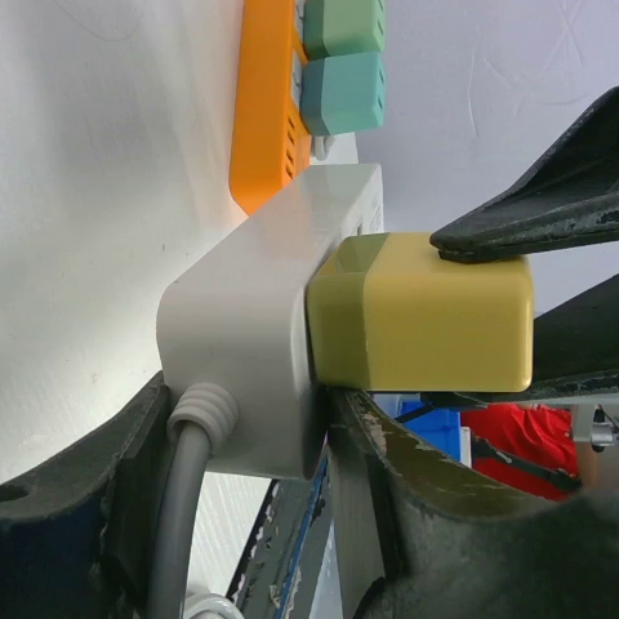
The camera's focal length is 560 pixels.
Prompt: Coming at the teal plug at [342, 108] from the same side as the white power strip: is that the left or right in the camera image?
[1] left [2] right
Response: [1] left

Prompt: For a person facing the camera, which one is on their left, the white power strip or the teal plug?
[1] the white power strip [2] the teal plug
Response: [2] the teal plug

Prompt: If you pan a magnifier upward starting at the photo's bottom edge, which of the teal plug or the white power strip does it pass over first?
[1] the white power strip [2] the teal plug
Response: [1] the white power strip

